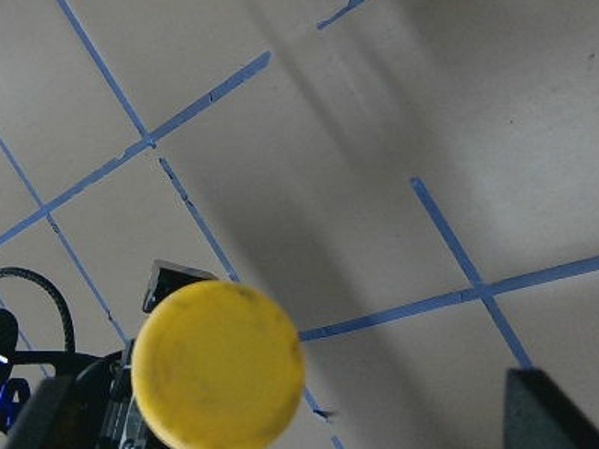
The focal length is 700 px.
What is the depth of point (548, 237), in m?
0.487
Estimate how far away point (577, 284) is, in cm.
48.8
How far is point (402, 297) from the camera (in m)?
0.583
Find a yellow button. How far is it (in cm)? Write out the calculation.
Pixel: (218, 359)
Edges: (133, 371), (303, 371)
Apparent size = 303 - 133 = 170 px
True size ~ 5.9 cm
Depth = focal length * true size / apparent size = 700 * 5.9 / 170 = 24.3 cm
